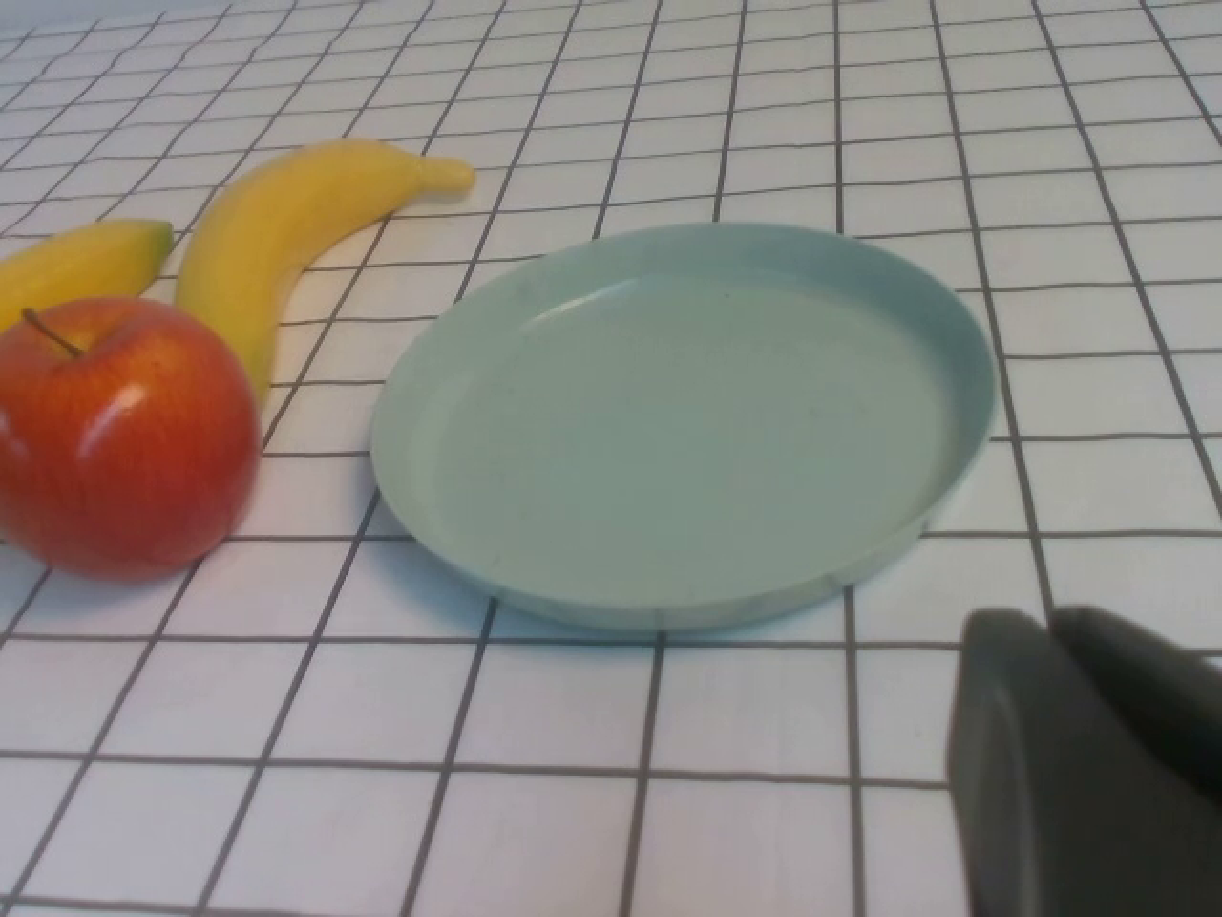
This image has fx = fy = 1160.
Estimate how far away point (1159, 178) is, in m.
0.448
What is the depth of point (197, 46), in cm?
73.3
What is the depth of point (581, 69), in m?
0.615
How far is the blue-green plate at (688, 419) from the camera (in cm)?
34.5
